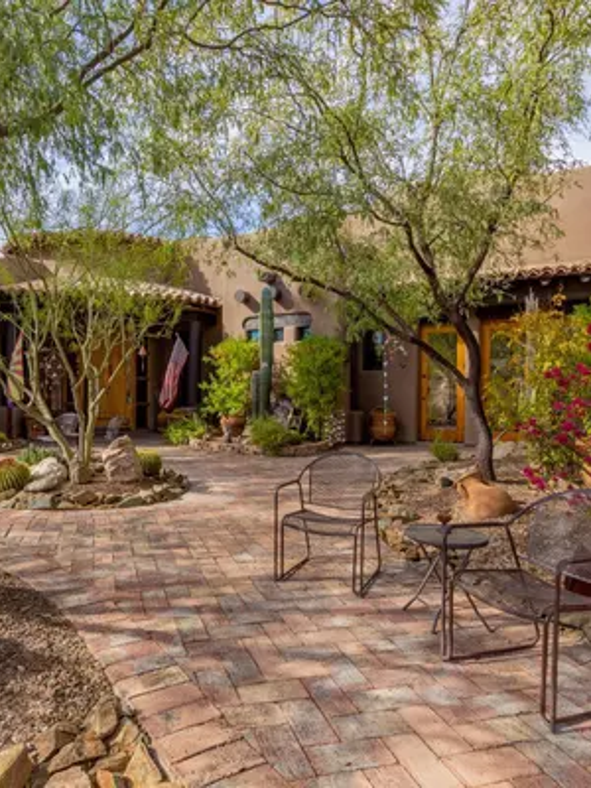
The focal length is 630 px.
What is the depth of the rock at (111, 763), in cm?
227.7
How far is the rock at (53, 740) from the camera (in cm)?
241.2
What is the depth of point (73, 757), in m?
2.34
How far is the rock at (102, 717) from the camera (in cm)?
252.7
